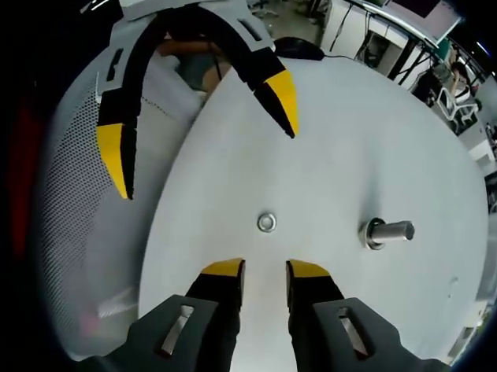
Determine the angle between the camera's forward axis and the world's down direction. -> 17 degrees
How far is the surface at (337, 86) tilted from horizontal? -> 0 degrees
